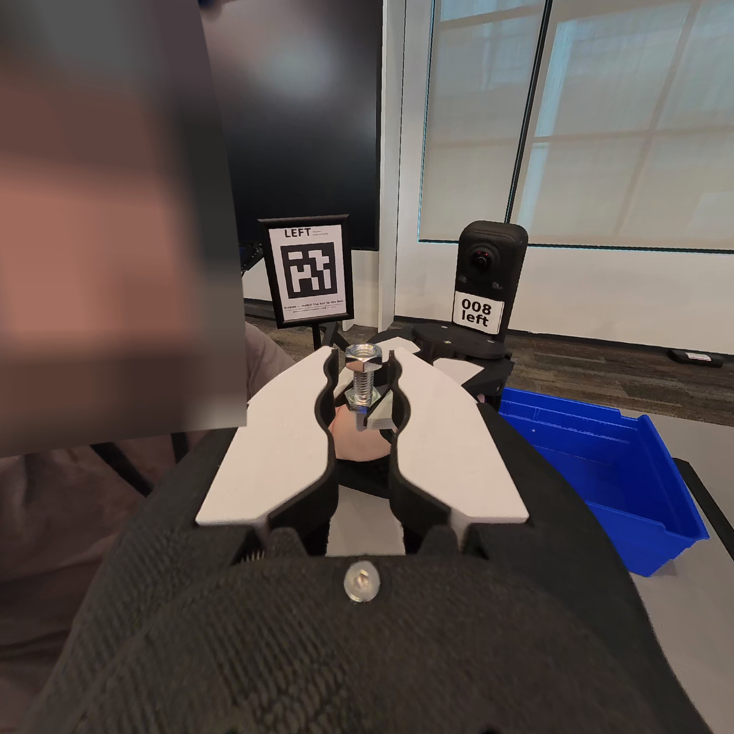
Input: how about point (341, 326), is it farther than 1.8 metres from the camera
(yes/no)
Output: Yes.
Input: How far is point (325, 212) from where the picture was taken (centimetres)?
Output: Roughly 138.8 centimetres.
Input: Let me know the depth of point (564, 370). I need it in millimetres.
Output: Roughly 2234 millimetres.
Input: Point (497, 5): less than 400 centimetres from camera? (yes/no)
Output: Yes.
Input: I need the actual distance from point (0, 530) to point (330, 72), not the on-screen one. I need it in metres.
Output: Roughly 1.531 metres.
